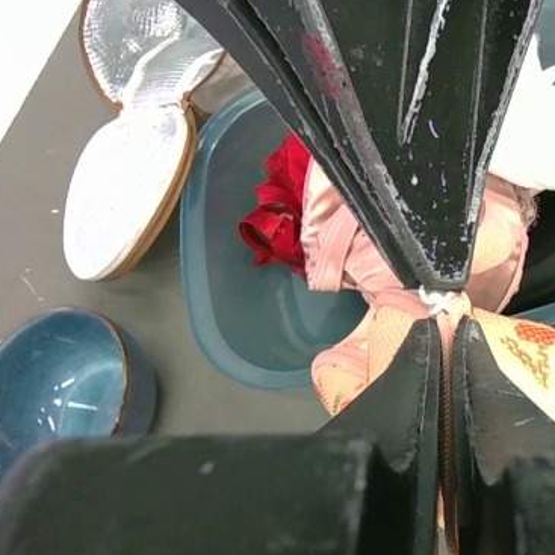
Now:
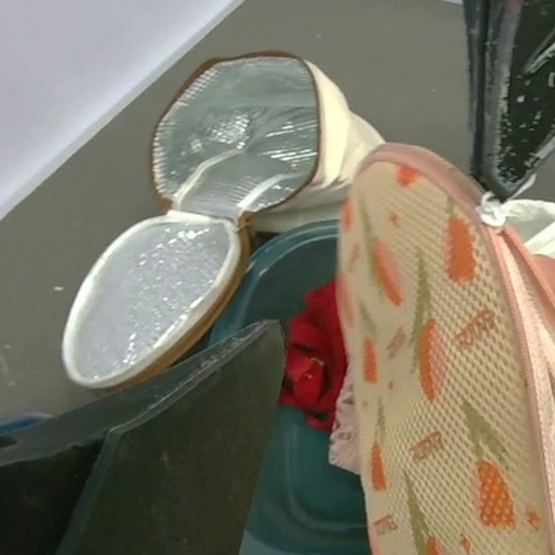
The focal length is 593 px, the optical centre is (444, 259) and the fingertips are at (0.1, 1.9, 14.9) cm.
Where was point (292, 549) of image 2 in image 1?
[293, 368]
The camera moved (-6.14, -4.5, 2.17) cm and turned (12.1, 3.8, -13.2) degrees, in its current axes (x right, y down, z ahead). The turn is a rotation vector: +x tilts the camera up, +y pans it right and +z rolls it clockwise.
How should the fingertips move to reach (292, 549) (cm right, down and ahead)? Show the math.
Match in image 1: (293, 368)
Lens distortion: small
Without the rotation = (293, 368) rotated by (-12.1, -3.8, 13.2) degrees = (202, 461)
Parallax in x = 202 - 292 = -90 px
Pixels from centre = 202 - 444 = -242 px
Depth = (focal length * move right - pixels from centre * move ahead) / parallax = (593 * (-6.14) - (-242) * 2.17) / (-90) = (-3641.02 - (-525.14)) / (-90) = -3115.88 / (-90) = 34.6 cm
Right of the camera ~ -9.0 cm
Down from the camera ~ 17.2 cm
Offset = (right, down, depth) - fingertips = (-9.0, 17.2, 34.6) - (0.1, 1.9, 14.9) = (-9.1, 15.3, 19.7) cm
Between the fingers? no
